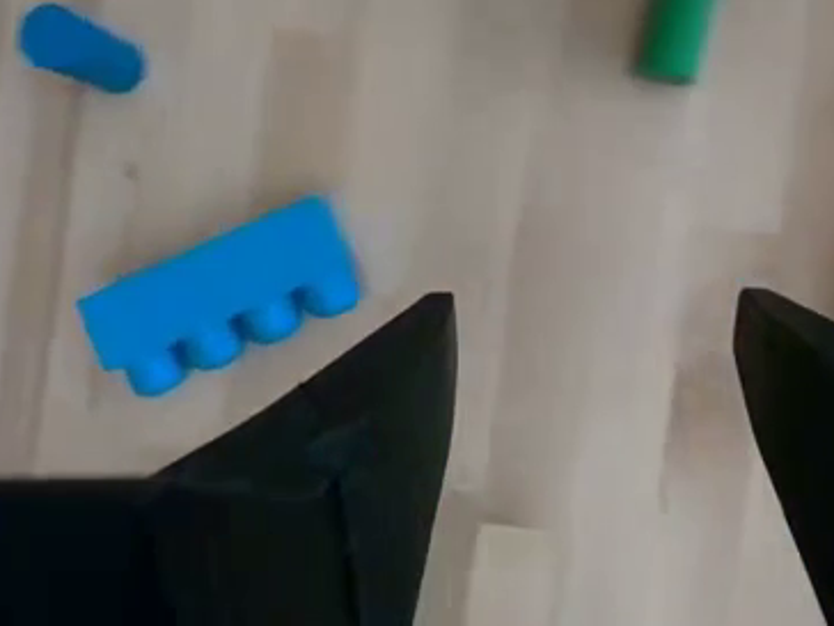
To line up with the gripper, the blue cylinder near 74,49 must be moved to the right in this image.
As viewed by the camera, the gripper fingers sit, relative to the long blue studded brick near 170,319, on the right.
In image terms, the vertical direction the long blue studded brick near 170,319 must move to reach the blue cylinder is up.
